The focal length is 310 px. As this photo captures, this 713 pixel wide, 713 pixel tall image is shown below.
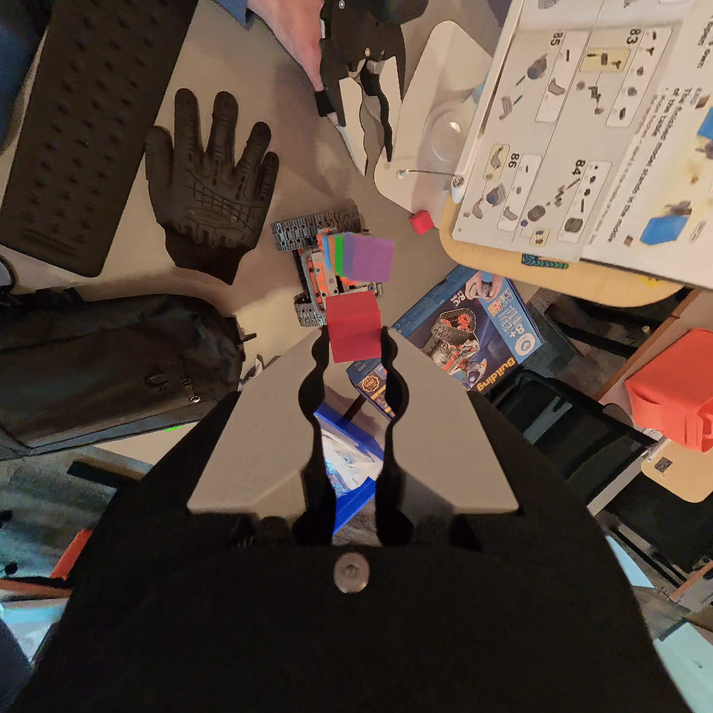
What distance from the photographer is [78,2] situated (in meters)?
0.311

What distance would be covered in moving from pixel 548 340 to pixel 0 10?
7.912 ft

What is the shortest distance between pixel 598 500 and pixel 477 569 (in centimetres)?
218.8

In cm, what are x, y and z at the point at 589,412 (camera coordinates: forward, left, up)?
(122.9, -92.8, -22.4)

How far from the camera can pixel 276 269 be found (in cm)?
48.1

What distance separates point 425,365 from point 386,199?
0.453 metres

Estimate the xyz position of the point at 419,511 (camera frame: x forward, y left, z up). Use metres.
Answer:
(0.070, -0.014, -0.035)

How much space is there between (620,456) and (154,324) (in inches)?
53.05

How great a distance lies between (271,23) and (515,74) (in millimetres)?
257

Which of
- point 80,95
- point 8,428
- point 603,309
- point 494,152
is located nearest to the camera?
point 494,152

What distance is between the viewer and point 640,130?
0.874ft

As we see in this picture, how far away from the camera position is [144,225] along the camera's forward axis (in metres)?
0.416

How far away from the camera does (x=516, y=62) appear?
11.49 inches

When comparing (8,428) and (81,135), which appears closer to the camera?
(81,135)

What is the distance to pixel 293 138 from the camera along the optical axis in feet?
1.386

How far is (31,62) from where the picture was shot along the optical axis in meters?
0.328

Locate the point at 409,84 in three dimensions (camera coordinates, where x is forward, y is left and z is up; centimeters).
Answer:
(43.2, -7.4, 37.7)

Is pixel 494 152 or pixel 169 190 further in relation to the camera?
pixel 169 190

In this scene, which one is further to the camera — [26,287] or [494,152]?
[26,287]

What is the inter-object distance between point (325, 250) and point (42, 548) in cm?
256.3

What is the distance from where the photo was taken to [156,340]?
1.412ft

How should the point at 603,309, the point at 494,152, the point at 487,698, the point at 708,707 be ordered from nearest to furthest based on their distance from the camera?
the point at 487,698, the point at 494,152, the point at 603,309, the point at 708,707

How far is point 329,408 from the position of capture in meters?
0.576
